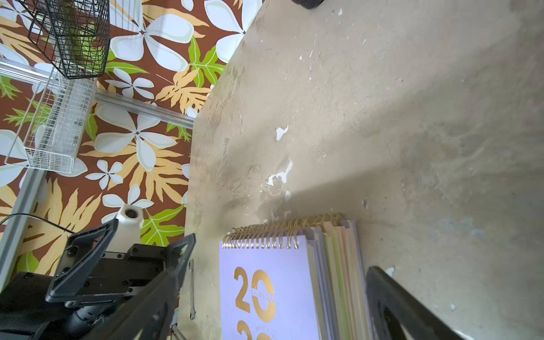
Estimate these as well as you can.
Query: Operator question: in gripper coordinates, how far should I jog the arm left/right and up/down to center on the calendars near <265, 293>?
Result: left by 0.5 centimeters; down by 7.2 centimeters
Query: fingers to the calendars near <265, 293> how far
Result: around 8.2 centimeters
